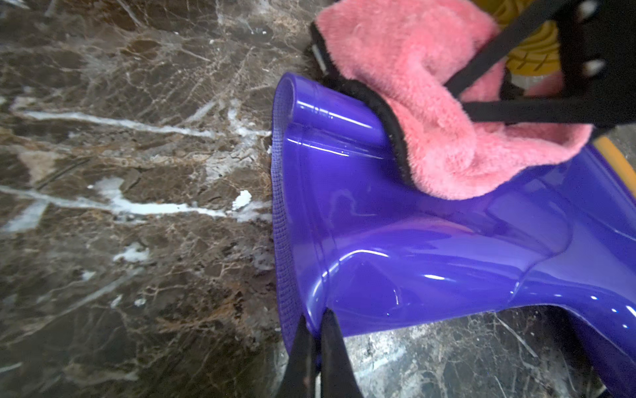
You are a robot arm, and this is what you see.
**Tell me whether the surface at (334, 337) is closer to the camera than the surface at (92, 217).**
yes

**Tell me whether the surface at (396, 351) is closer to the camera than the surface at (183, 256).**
no

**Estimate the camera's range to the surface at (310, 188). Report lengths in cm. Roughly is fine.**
13 cm

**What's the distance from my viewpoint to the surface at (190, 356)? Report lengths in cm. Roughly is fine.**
10 cm

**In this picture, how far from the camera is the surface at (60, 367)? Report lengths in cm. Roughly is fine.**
9 cm

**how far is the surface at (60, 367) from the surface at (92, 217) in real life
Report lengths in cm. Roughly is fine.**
6 cm

